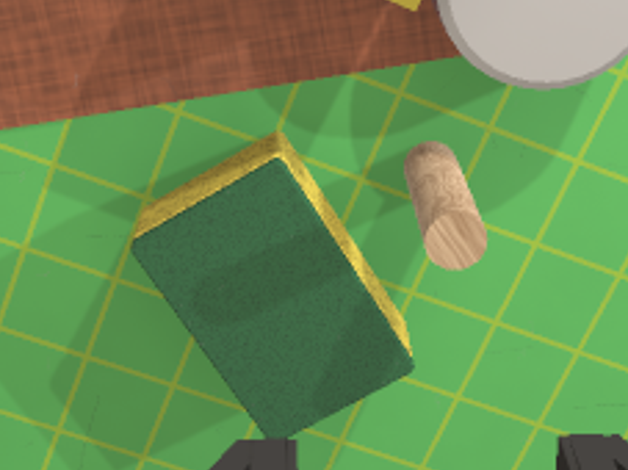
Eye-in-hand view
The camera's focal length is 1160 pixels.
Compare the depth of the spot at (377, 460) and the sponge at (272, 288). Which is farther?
Between the sponge at (272, 288) and the spot at (377, 460), the one that lies farther from the camera is the spot at (377, 460).

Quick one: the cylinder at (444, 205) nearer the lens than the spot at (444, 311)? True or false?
True

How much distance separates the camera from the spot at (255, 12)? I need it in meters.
The distance from the camera to the spot at (255, 12) comes out to 0.453 m.

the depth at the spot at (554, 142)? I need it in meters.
The estimated depth of the spot at (554, 142) from the camera is 0.479 m.

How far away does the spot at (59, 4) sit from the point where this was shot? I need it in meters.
Along the camera's viewing axis, the spot at (59, 4) is 0.450 m out.

